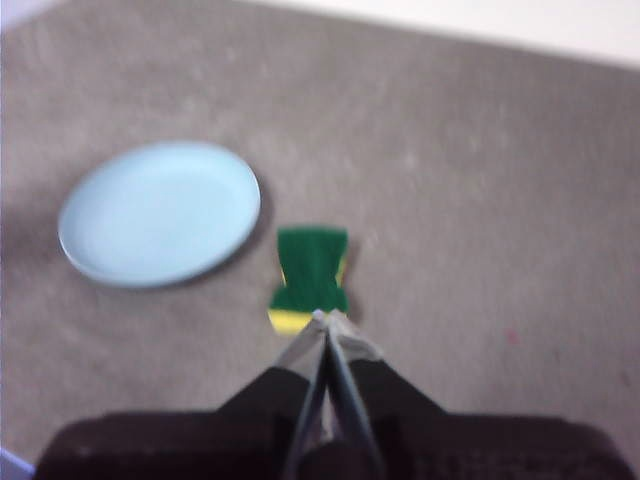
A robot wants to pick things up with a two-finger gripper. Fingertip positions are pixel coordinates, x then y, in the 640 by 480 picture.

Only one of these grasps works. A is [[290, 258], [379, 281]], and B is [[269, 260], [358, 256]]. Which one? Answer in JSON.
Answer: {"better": "B", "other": "finger_hits_object"}

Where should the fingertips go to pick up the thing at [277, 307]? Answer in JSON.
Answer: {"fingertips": [[270, 283], [353, 285]]}

